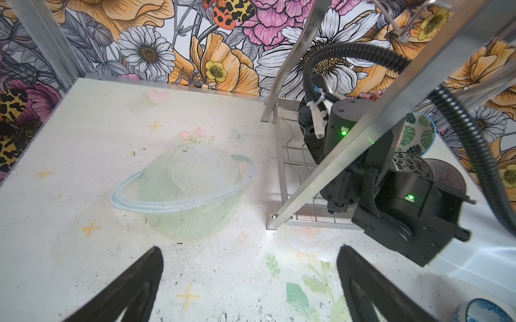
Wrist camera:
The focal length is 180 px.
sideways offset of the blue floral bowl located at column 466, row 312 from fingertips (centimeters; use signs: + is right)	34.1
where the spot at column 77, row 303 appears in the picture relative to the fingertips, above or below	below
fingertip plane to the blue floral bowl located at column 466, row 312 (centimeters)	8.6
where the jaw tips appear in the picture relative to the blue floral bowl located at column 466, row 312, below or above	above
